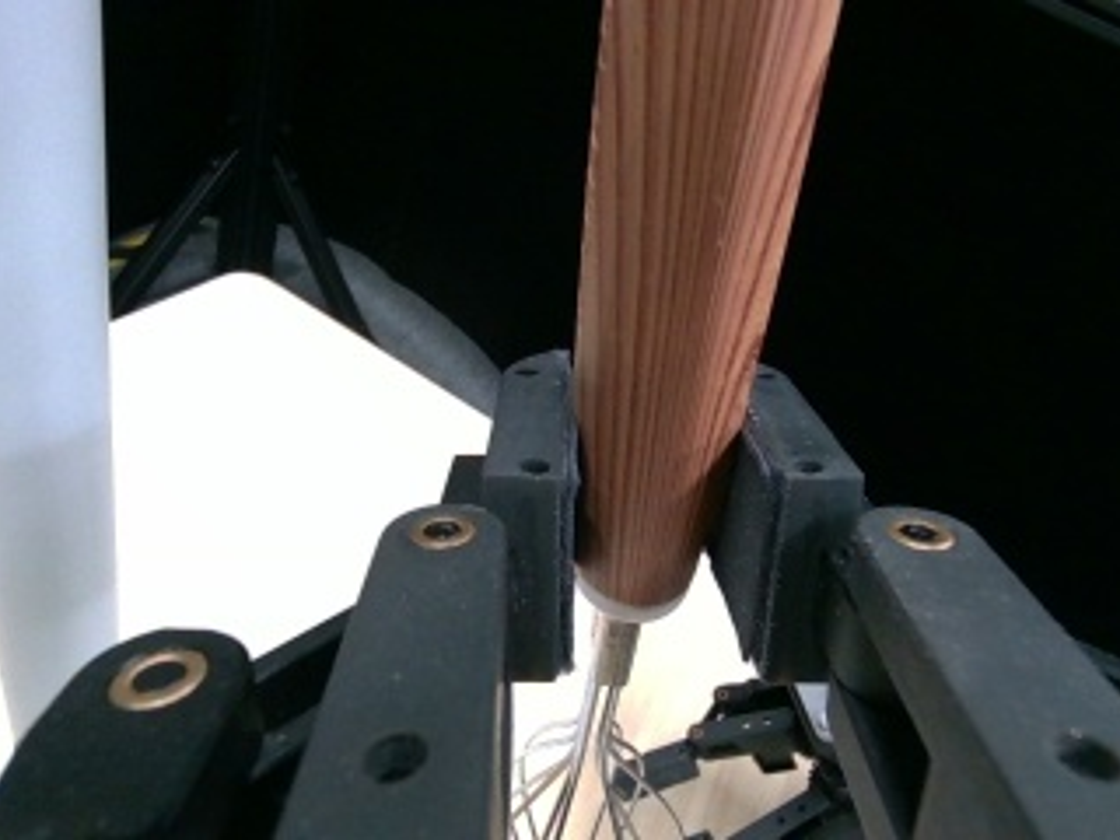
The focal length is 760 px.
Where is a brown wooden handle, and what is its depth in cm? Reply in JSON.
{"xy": [712, 64], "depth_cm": 6.5}
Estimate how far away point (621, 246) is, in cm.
7.7
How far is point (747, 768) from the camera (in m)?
0.449
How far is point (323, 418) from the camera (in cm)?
52.9
